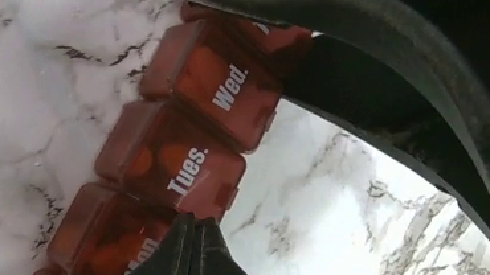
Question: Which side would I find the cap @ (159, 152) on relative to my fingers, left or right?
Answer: Left.

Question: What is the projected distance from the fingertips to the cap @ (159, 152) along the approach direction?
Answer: 0.6in.

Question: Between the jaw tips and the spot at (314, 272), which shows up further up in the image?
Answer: The jaw tips.

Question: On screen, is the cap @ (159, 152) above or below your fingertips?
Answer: Above.

